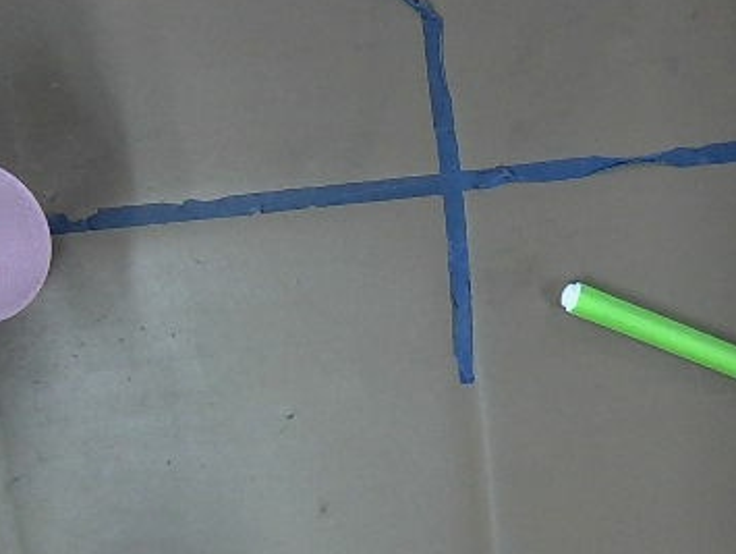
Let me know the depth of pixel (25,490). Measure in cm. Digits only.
50.9

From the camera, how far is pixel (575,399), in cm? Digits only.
47.9

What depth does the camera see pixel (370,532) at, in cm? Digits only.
49.8

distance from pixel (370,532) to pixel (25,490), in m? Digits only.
0.179

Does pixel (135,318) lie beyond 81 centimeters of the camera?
No

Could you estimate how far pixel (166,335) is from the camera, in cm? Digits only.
49.2

